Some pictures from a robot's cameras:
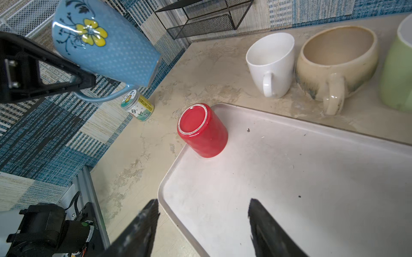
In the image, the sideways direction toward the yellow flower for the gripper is left.
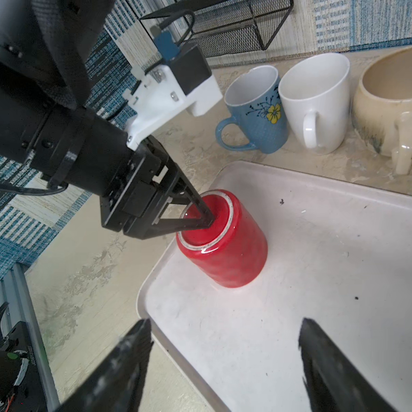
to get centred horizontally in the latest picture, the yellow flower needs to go left.
